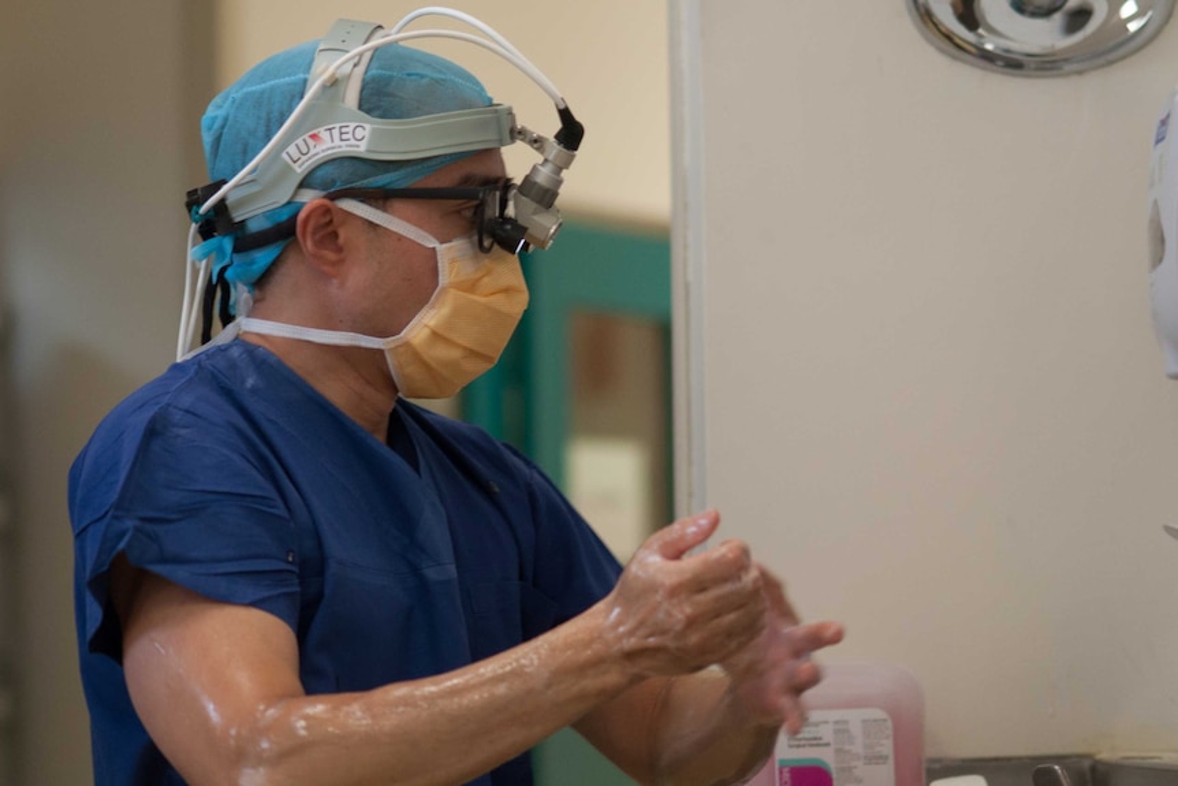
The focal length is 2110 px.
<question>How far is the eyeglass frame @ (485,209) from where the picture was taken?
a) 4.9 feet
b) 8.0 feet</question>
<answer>a)</answer>
